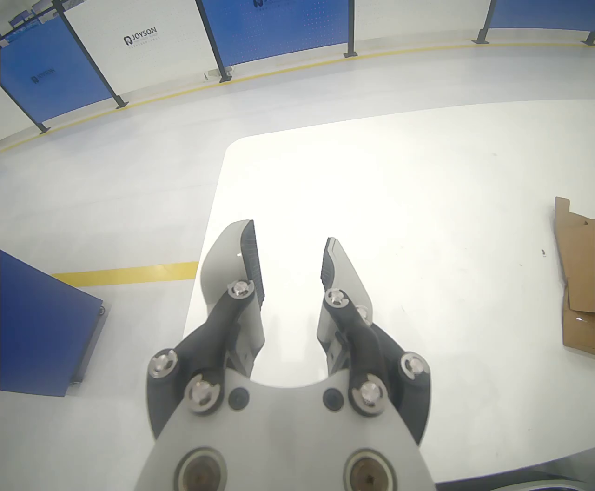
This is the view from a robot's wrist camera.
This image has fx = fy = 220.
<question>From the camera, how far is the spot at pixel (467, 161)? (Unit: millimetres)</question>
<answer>381</answer>
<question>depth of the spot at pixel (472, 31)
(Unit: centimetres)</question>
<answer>209</answer>
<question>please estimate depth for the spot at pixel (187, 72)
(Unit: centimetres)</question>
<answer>255</answer>
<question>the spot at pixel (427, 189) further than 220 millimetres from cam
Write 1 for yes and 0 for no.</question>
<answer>1</answer>
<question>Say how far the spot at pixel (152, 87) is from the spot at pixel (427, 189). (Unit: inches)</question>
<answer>141</answer>
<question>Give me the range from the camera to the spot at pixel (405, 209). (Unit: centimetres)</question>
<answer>35</answer>
